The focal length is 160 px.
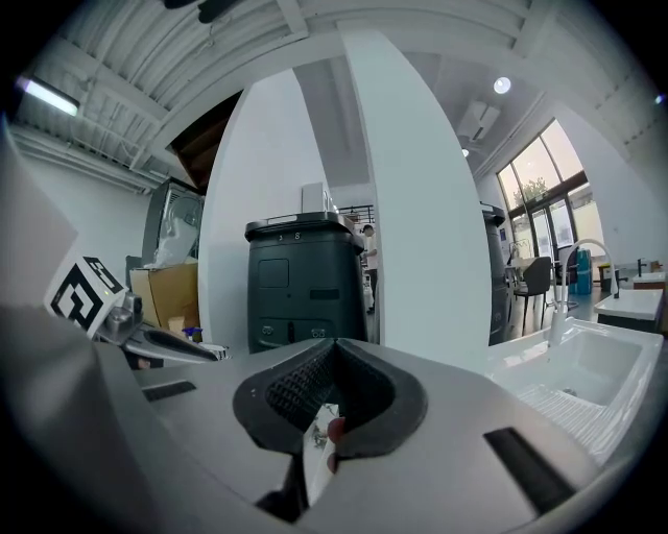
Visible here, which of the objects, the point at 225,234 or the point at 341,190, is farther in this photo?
the point at 341,190

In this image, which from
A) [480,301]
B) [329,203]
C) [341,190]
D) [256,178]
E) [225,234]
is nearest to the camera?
[480,301]

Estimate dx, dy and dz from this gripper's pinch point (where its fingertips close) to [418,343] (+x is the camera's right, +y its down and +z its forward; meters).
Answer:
(0.152, 0.089, 0.134)

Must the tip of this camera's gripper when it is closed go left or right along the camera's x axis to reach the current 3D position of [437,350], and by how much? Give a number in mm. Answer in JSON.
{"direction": "right", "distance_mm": 190}

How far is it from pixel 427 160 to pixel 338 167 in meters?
5.73

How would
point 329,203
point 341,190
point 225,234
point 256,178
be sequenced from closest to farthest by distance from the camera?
point 225,234 → point 256,178 → point 329,203 → point 341,190

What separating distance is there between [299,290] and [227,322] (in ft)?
1.59

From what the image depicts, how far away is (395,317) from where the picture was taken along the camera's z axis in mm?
254

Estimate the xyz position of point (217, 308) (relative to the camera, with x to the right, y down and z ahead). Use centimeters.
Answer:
(-59.4, 22.9, 67.2)

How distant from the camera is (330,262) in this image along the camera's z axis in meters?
0.63

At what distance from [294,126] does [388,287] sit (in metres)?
2.36

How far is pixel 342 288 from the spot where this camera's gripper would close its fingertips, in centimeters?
52.3

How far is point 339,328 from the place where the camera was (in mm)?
602

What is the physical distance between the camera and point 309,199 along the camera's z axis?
183.6cm

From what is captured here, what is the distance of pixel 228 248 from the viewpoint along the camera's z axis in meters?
0.77

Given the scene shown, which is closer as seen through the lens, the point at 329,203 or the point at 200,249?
the point at 200,249

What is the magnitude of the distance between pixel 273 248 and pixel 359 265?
1.301ft

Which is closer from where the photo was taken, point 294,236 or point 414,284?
point 414,284

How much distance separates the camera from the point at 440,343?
0.759 feet

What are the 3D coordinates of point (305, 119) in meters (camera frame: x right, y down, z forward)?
(-0.487, -2.326, 2.003)

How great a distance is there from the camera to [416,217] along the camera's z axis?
257 mm

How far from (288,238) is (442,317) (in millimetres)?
606

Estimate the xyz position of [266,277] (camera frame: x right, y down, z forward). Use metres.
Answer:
(-0.303, 0.066, 0.660)

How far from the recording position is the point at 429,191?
254mm

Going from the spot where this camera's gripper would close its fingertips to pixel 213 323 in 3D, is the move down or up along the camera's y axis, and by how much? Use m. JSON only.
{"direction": "down", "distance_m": 0.247}

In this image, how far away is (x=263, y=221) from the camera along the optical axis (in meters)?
0.62

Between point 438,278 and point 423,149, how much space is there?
263 millimetres
